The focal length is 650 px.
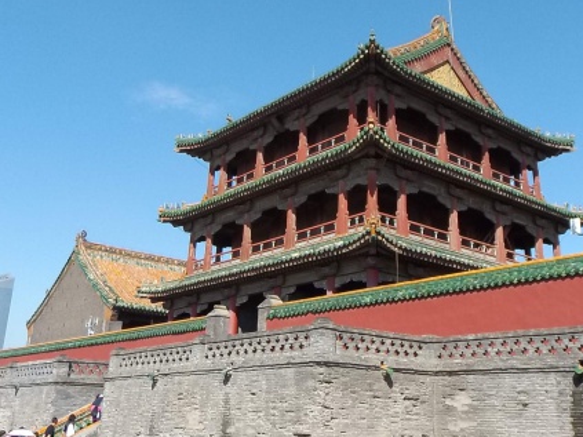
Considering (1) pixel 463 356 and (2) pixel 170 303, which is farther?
(2) pixel 170 303

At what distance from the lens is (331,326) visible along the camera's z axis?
12.1 m

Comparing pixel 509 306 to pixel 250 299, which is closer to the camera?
pixel 509 306

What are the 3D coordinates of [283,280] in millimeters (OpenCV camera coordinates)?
(-225, 2114, 22881)

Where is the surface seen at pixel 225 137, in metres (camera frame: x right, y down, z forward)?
(-2.78, -3.54, 28.08)

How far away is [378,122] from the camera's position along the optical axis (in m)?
22.8

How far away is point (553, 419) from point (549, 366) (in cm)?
88

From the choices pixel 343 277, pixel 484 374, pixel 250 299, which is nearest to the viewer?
pixel 484 374

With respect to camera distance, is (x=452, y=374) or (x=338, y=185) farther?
(x=338, y=185)

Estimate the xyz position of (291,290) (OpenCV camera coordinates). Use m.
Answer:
(0.06, 2.44, 22.79)

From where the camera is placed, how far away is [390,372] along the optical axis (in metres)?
12.5

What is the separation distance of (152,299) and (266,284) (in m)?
7.25

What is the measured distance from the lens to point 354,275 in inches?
806

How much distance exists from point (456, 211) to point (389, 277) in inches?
173

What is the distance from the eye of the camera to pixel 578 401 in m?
10.8

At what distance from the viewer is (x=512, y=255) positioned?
25840mm

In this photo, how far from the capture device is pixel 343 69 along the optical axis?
73.5 feet

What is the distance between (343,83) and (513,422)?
47.8ft

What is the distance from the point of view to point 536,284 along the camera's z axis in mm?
13052

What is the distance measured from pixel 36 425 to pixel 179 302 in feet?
25.4

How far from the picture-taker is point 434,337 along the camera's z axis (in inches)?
521

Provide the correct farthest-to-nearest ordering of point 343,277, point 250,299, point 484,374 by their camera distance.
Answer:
point 250,299
point 343,277
point 484,374

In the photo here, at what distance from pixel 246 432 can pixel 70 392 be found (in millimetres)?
10319
